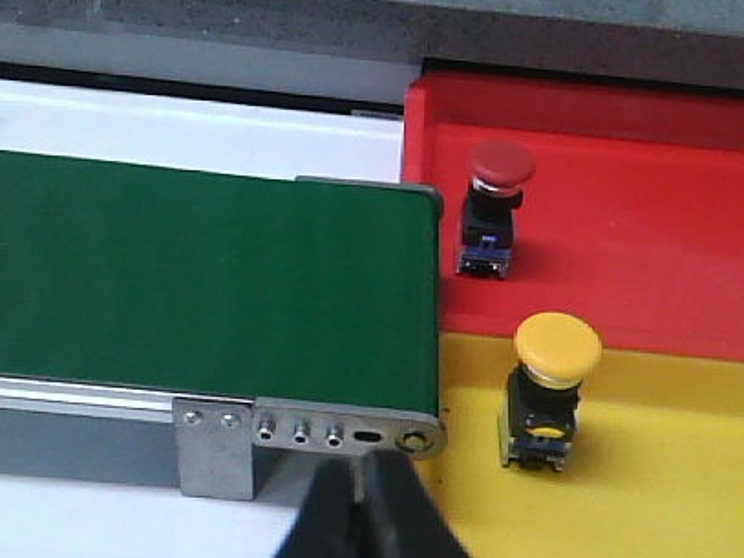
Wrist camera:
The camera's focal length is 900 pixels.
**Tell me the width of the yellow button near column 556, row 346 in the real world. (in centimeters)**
around 3.6 cm

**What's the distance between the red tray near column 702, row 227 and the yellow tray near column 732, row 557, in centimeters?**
around 23.9 cm

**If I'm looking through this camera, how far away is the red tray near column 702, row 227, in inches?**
around 22.7 in

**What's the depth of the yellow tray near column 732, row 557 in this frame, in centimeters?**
around 40.4 cm

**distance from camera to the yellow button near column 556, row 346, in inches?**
around 15.4 in

